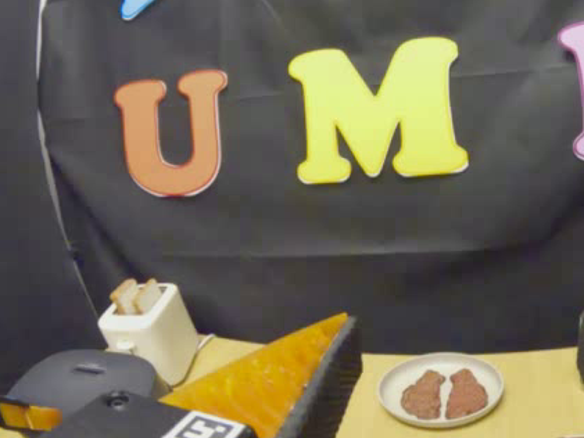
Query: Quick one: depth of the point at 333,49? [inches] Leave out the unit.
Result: 34.3
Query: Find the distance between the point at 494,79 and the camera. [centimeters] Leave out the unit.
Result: 76.8
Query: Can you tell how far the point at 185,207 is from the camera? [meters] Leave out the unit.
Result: 1.046
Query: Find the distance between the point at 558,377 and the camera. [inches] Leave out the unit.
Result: 24.2
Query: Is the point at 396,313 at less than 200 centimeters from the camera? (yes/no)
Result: Yes
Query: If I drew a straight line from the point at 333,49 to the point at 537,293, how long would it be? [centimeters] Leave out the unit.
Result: 73.0
